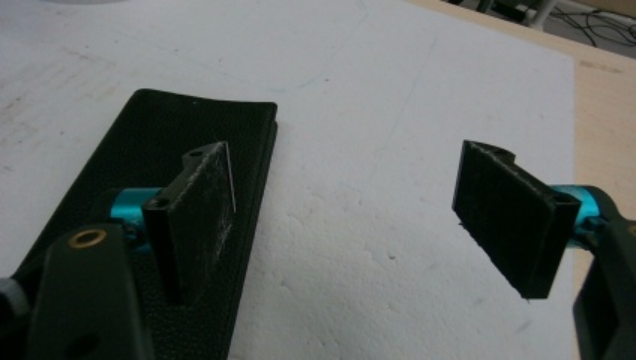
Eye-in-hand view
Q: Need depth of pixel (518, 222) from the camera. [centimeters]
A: Its depth is about 8.5 centimeters.
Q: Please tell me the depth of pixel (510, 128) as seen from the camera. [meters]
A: Its depth is about 0.236 meters.
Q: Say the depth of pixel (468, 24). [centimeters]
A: Approximately 32.0 centimeters.
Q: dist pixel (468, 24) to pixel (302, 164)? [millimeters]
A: roughly 244 millimeters
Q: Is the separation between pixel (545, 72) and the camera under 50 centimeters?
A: yes
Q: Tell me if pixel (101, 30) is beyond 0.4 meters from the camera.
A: no
